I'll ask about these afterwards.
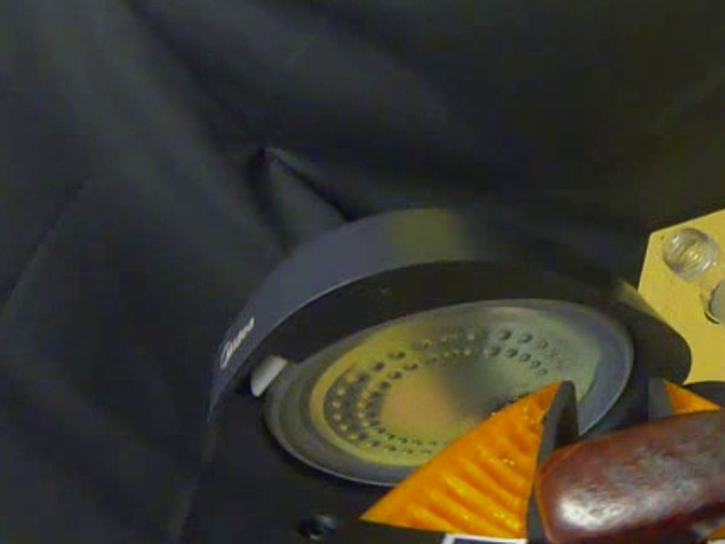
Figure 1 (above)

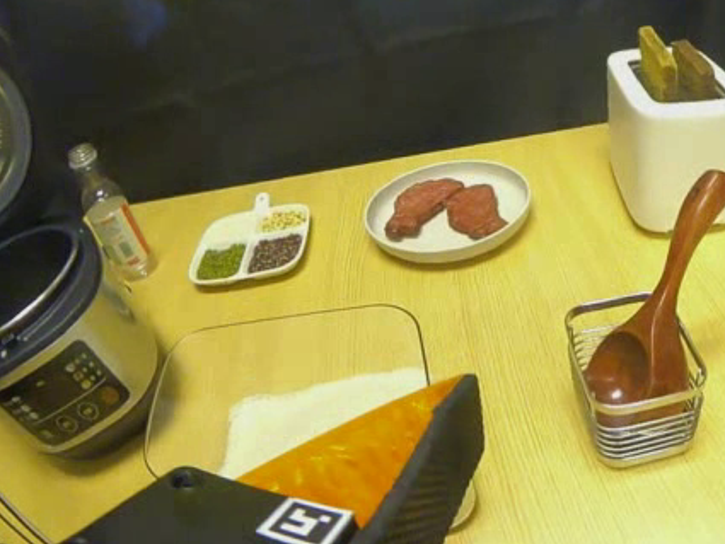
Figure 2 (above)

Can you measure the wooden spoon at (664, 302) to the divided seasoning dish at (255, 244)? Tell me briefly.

Straight line: 51.8 centimeters.

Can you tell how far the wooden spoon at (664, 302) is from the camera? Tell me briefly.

It's about 30.9 centimeters away.

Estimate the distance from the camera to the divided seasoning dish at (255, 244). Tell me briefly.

That's 70.4 centimeters.

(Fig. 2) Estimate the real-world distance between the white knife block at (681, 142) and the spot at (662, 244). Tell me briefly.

They're about 13.2 centimeters apart.

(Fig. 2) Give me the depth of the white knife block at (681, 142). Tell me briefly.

About 42.7 centimeters.

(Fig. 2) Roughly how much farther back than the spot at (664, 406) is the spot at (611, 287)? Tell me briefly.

Just about 19.6 centimeters.

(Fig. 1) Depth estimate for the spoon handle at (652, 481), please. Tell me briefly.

8.4 centimeters from the camera.

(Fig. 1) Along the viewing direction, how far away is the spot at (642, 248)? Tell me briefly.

The camera is 69.5 centimeters from the spot at (642, 248).

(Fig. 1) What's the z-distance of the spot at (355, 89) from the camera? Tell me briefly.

71.0 centimeters, roughly.

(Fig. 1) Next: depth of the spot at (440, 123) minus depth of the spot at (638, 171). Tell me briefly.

10.0 centimeters more distance.

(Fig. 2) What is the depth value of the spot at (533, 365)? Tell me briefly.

Roughly 44.2 centimeters from the viewpoint.

